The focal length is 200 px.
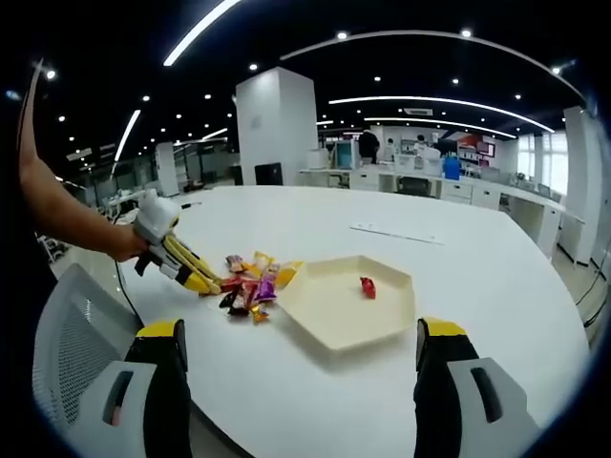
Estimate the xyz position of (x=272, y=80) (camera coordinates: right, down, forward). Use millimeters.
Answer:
(-462, -2398, 2469)

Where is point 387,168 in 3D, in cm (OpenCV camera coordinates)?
(116.1, -89.2, 248.5)

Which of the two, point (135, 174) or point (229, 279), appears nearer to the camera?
point (229, 279)

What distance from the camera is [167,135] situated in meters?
4.65

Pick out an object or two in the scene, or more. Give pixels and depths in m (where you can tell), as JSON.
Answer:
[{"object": "red sweet", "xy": [368, 286], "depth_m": 0.309}, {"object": "grey mesh chair", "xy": [72, 353]}, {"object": "thin white strip", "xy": [396, 234], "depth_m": 0.543}, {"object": "tray", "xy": [334, 320], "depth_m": 0.271}]

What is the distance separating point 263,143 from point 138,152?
4715 millimetres

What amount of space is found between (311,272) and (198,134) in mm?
6533

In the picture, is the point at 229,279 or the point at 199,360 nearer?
the point at 199,360

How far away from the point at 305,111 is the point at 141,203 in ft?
11.41

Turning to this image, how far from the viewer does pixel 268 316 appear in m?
0.29

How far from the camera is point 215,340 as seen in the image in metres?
0.24

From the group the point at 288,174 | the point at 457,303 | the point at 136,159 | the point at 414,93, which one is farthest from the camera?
the point at 136,159

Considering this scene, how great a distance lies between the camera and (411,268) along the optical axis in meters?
0.38

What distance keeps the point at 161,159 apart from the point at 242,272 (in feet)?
20.31

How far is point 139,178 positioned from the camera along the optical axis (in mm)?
4457

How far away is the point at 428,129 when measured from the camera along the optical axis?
4.90 metres

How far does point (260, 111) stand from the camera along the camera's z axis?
2.77 m

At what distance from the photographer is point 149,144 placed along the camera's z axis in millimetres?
4449
